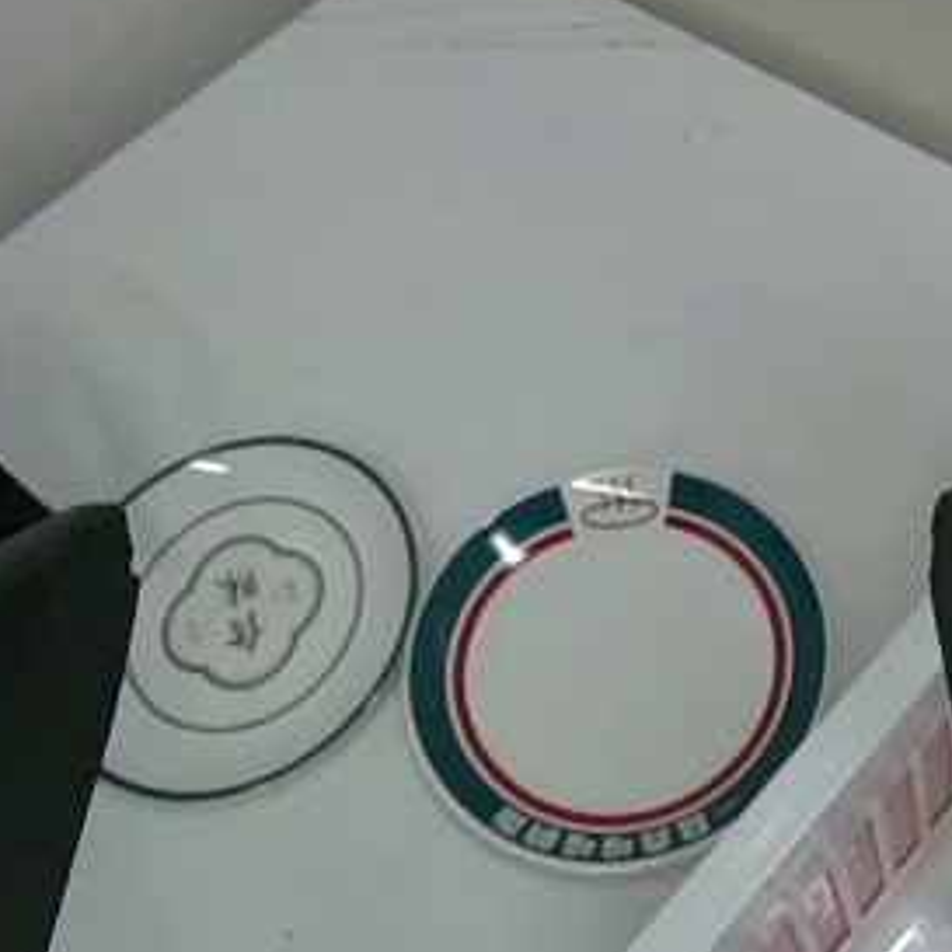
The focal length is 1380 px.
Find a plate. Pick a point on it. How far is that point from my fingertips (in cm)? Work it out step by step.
Where the fingertips would meet: at (530, 526), depth ≈ 14.9 cm
Plate: at (622, 643), depth ≈ 58.7 cm
Forward = object depth - fingertip depth = 58.7 - 14.9 = 43.8 cm
Right of the fingertips ≈ 2.4 cm
Down from the fingertips ≈ 10.6 cm
Distance = sqrt(forward^2 + right^2 + down^2) = sqrt(43.8^2 + 2.4^2 + 10.6^2) = 45.1 cm
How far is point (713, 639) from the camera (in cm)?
57.8
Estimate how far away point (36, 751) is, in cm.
12.1
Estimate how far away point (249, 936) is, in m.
0.549
